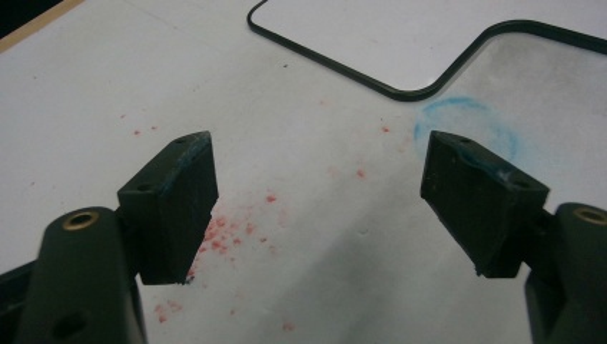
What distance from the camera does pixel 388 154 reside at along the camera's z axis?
6.05 inches

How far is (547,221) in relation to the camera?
0.238 ft

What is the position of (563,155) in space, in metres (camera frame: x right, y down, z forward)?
(0.114, -0.007, 0.134)

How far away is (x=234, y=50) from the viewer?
22.6 cm

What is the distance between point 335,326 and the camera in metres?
0.12

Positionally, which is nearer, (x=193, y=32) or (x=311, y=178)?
(x=311, y=178)

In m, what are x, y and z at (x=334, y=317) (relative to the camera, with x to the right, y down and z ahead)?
(0.013, 0.057, 0.121)

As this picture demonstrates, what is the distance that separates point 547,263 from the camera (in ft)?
0.22

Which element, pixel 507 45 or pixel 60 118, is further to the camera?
pixel 60 118

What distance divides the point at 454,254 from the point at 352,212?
0.146 ft

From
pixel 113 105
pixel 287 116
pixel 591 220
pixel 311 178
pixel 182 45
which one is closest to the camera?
pixel 591 220

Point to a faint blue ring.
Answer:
(464,129)

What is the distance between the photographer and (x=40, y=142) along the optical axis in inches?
8.65

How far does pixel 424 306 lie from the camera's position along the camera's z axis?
0.383ft

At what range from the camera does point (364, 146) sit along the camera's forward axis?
15.9 cm

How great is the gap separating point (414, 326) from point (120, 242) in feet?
0.34
